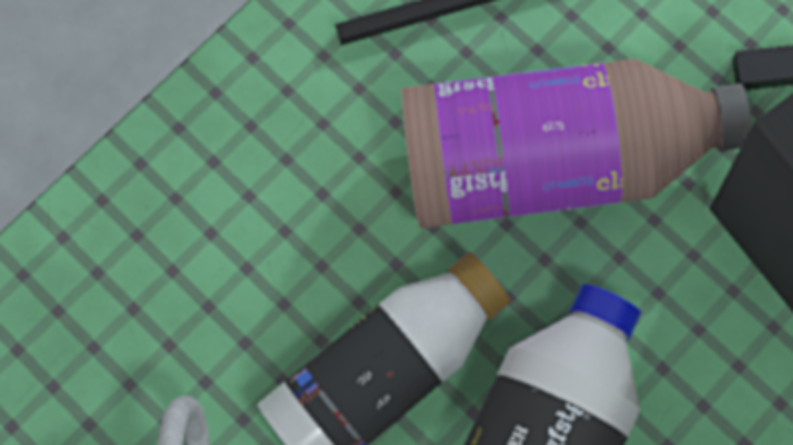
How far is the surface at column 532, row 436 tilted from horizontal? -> 10 deg
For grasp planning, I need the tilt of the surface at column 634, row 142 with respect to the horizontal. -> 26 deg
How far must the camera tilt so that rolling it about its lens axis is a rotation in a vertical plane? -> 76 deg
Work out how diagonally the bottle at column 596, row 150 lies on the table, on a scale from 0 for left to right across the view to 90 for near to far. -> 6 deg
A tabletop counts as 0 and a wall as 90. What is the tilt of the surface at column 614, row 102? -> 8 deg
